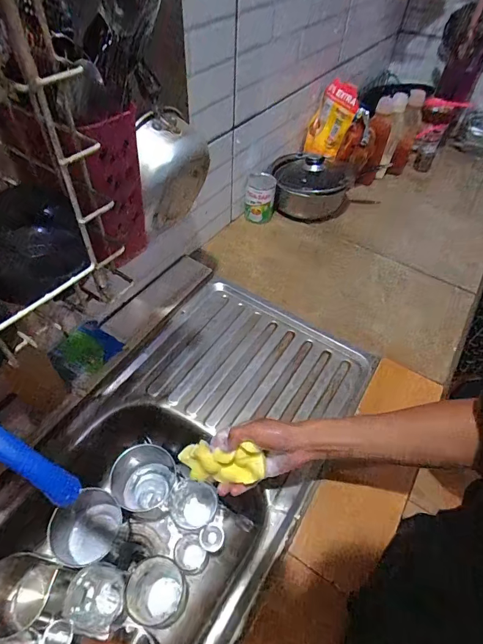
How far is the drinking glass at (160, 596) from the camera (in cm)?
56.7
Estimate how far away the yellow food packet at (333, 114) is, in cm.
103.0
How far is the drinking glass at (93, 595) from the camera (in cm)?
56.1
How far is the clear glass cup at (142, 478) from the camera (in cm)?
65.0
